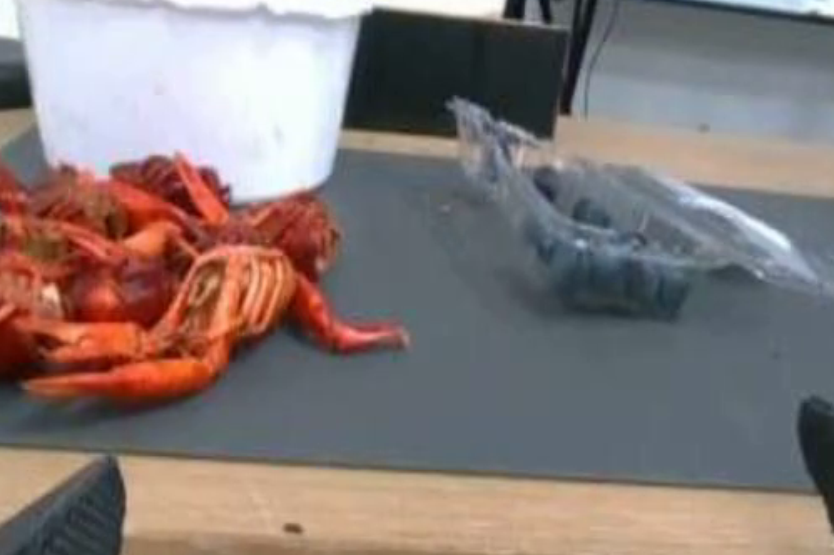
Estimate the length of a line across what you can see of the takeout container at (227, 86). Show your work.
True span ≈ 18.6 cm
Edges: (28, 70), (345, 96)
Span in the image = sqrt((345 - 28)^2 + (96 - 70)^2) = 318 px
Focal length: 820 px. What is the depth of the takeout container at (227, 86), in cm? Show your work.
Depth = focal length * true span / span in the image = 820 * 18.6 / 318 = 48.0 cm
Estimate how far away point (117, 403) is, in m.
0.289
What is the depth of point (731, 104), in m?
2.861
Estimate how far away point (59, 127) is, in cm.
47.6
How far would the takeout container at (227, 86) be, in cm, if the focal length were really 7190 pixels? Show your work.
Depth = focal length * true span / span in the image = 7190 * 18.6 / 318 = 420.5 cm
